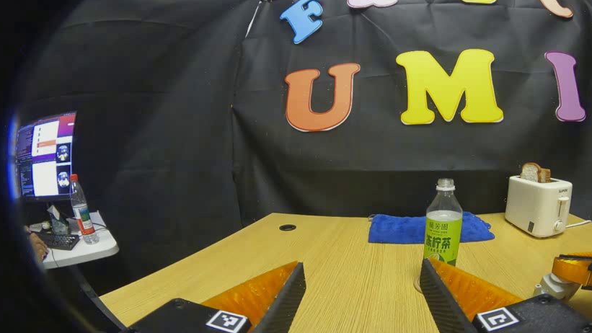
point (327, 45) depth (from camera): 77 cm
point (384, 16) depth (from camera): 65 cm
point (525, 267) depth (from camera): 21 cm
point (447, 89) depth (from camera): 54 cm
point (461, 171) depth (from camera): 53 cm
